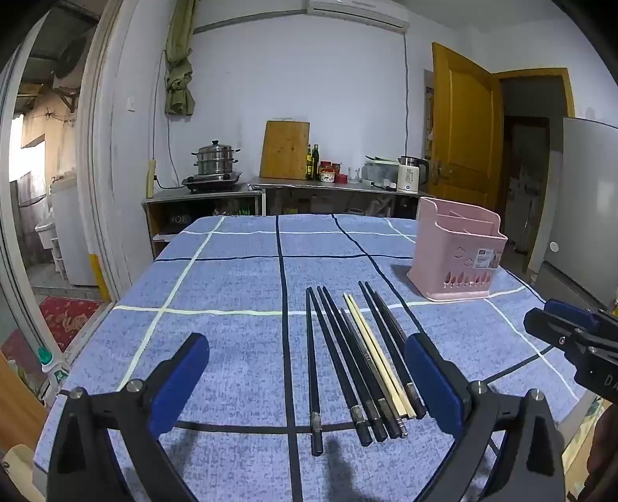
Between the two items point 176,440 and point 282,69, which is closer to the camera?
point 176,440

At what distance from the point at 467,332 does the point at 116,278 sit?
1491 millimetres

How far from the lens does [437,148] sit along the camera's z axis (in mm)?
1424

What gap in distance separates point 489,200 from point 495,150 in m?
0.459

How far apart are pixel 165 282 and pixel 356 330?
0.954 ft

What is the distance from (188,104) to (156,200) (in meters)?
0.811

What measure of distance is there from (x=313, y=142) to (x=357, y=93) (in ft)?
1.808

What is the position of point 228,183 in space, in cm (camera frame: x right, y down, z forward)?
(-45.6, -39.0, 128.1)

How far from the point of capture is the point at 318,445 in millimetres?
132

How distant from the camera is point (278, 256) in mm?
438

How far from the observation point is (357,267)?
0.413 metres

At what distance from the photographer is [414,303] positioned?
12.31 inches

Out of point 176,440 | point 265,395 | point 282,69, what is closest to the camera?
point 176,440

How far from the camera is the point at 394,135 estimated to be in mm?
1706

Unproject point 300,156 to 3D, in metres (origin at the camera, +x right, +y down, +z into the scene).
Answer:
(-0.059, -0.673, 1.626)

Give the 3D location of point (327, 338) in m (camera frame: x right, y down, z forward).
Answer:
(0.020, 0.095, 0.250)

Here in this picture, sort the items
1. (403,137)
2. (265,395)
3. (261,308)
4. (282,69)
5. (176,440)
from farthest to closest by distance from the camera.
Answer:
1. (403,137)
2. (282,69)
3. (261,308)
4. (265,395)
5. (176,440)

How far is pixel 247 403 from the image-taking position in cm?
16.8

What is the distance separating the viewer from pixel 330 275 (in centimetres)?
38.6

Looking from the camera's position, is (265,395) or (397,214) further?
(397,214)

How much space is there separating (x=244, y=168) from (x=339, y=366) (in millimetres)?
1709

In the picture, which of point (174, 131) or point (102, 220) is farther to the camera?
point (174, 131)

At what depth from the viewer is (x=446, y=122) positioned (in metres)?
1.348
